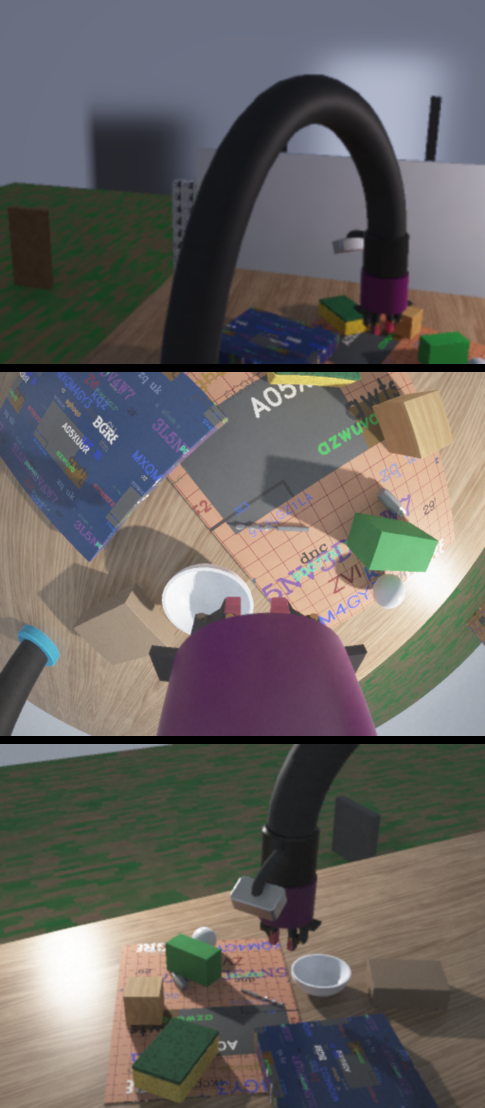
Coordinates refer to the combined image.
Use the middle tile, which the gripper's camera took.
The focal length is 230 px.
Question: what's the forward distance to the drill bit at 275,528 from the fingertips along the approach axis
Measure in inches. Reply in plain English.
Answer: The forward offset of the drill bit at 275,528 from the gripper's fingertips along the approach axis is 3 inches.

Question: what's the forward distance to the box at 99,443 from the fingertips along the approach axis
Measure in inches. Reply in plain English.
Answer: The forward offset of the box at 99,443 from the gripper's fingertips along the approach axis is 2 inches.

Question: what's the forward distance to the plug at 390,502 from the fingertips along the approach axis
Measure in inches. Reply in plain English.
Answer: The forward offset of the plug at 390,502 from the gripper's fingertips along the approach axis is 3 inches.

